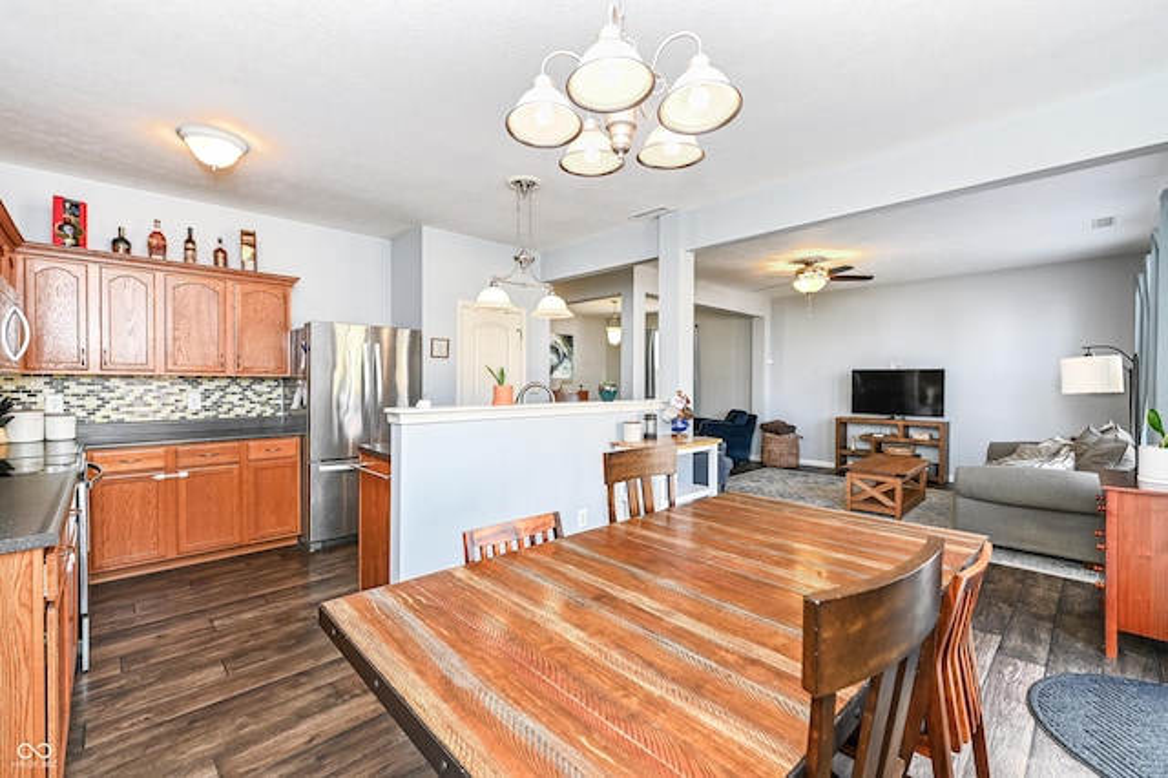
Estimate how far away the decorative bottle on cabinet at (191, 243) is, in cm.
399.2
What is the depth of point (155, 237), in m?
3.85
